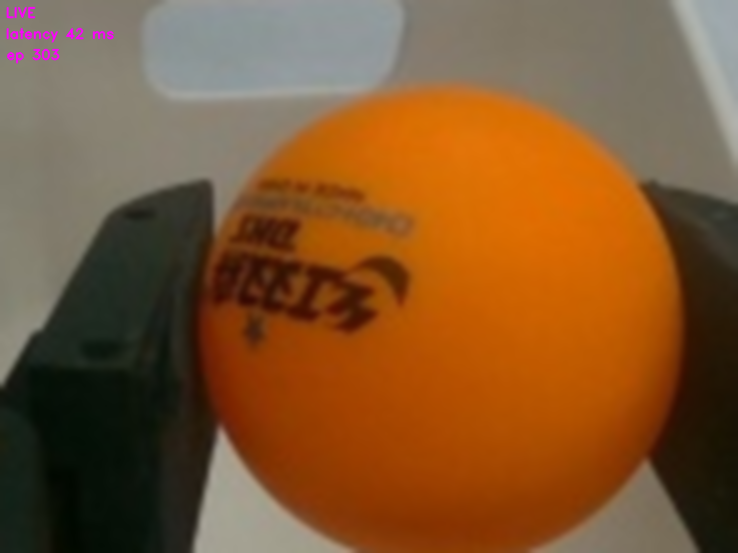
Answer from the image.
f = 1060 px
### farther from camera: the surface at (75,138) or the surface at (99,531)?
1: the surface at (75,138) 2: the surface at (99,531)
1

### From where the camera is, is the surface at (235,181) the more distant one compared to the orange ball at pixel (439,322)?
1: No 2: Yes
2

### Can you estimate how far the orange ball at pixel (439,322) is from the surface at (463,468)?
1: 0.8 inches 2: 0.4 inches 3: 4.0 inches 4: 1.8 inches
2

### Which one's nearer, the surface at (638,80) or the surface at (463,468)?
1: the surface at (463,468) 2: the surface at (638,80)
1

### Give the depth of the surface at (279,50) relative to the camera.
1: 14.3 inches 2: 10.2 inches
2

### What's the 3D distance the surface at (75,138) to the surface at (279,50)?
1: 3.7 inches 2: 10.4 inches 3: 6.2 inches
1

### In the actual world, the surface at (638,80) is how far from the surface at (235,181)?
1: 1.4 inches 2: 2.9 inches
2

